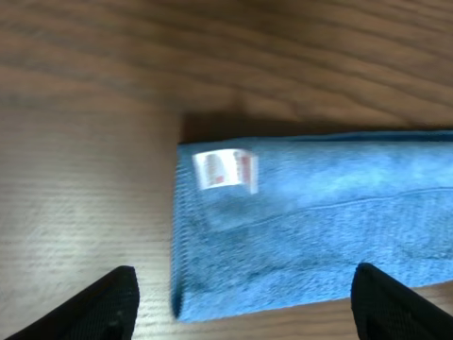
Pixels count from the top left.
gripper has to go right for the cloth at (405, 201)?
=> Yes
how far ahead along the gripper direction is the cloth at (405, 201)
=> About 12.9 centimeters
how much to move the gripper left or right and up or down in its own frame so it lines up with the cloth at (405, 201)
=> Right: 12.8 centimeters; down: 5.2 centimeters
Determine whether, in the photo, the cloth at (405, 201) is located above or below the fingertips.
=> Above
